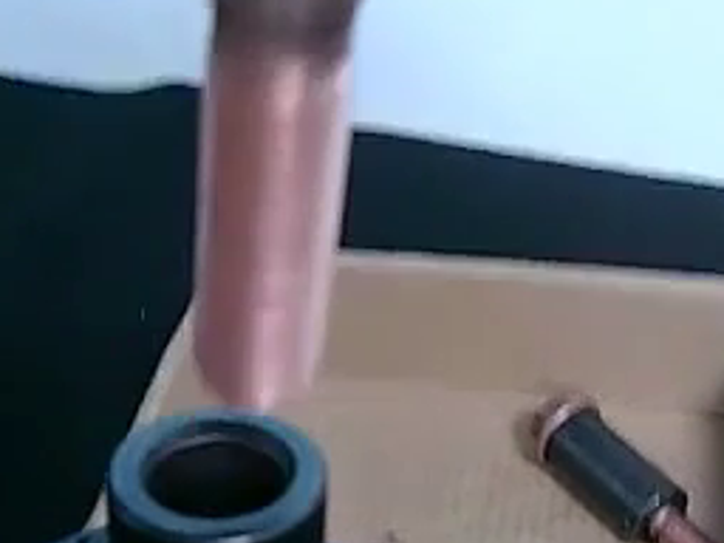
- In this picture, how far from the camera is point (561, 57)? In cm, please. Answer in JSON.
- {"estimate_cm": 44.0}
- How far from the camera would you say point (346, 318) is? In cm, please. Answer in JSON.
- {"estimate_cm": 36.1}
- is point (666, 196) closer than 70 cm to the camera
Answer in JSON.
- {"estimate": true}
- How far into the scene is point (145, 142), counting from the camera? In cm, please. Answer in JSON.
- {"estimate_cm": 48.6}
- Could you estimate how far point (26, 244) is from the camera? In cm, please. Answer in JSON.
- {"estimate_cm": 44.0}
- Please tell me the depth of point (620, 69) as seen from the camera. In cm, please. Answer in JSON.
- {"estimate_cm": 43.6}
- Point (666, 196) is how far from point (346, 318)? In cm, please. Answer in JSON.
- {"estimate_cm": 14.1}
